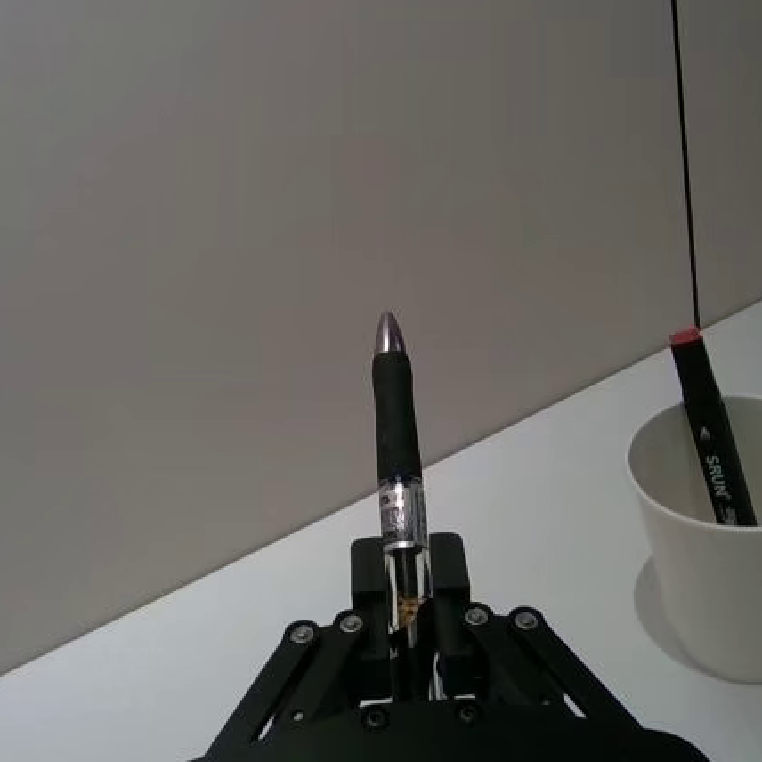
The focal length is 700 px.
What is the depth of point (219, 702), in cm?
36.6
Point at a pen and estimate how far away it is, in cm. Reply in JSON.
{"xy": [397, 437], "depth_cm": 18.0}
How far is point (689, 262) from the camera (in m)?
0.535
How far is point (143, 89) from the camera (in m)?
0.363
